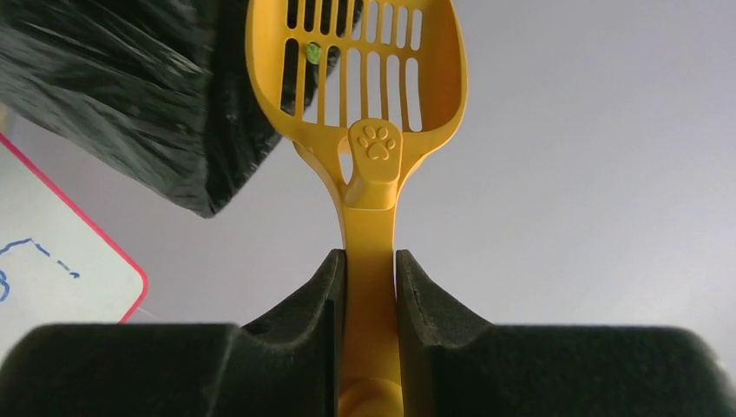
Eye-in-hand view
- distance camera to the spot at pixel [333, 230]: 49.7 cm
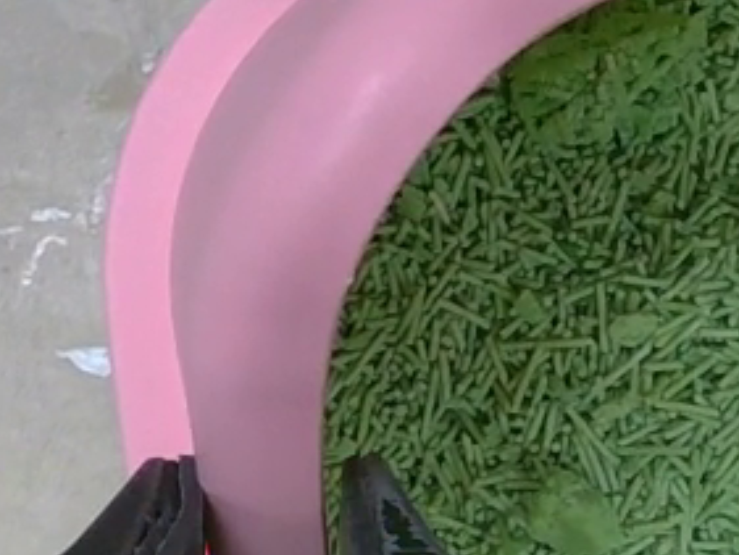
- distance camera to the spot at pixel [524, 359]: 23.2 cm
